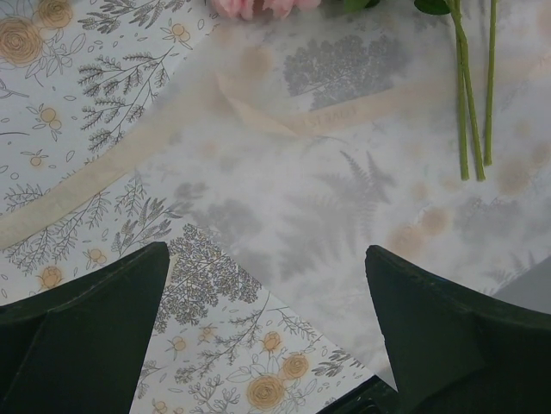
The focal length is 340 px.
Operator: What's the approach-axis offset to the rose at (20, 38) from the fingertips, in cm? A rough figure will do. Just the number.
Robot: 21
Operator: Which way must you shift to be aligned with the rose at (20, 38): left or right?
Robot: left
